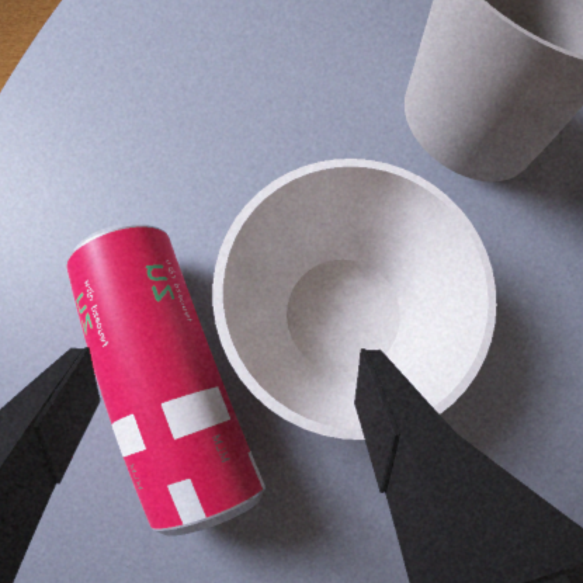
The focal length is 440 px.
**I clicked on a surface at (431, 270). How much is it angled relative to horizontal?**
61 degrees.

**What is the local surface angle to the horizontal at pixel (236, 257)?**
74 degrees.

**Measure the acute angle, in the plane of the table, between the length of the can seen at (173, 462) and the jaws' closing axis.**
68 degrees.

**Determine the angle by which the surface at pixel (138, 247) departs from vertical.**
56 degrees.

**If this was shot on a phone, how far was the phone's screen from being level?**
15 degrees.

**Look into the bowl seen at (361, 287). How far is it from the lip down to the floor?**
2in.

